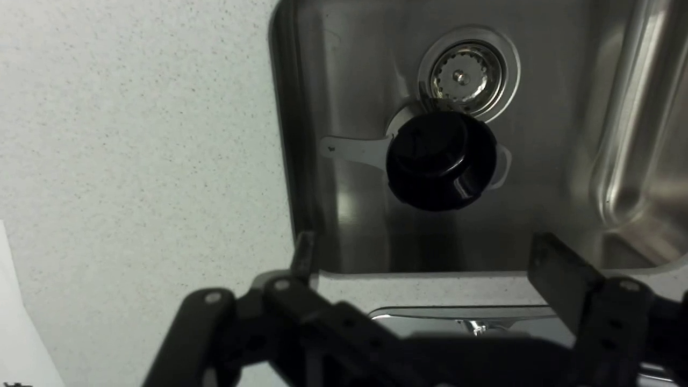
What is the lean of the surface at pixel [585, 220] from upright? 55°.
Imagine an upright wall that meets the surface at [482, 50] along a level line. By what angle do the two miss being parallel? 80°.
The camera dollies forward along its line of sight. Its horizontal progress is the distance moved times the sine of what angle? 26°.
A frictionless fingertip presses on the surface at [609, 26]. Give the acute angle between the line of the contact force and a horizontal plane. 75°.
